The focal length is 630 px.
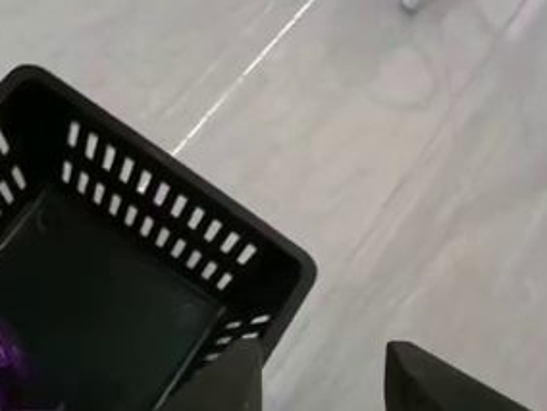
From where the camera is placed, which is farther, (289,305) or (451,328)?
(451,328)

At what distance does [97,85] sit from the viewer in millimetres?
256

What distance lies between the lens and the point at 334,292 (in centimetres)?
25.5

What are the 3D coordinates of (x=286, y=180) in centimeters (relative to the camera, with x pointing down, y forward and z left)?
(-1.0, 26.5, -0.5)

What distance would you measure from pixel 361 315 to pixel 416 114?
101mm

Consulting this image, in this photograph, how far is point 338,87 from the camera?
28.8 centimetres

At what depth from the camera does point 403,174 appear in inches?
11.12

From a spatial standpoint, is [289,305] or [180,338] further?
[180,338]

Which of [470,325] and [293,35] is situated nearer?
[470,325]

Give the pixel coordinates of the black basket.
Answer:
(33, 253)

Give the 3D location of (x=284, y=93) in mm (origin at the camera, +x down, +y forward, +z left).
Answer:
(-48, 279, -5)

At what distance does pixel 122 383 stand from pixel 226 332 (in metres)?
0.041

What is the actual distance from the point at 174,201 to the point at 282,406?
0.295 feet

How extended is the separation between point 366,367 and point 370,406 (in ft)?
0.050

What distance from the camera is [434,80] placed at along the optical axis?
0.305 m

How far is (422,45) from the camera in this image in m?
0.310

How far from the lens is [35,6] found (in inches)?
10.23

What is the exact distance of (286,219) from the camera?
260 mm
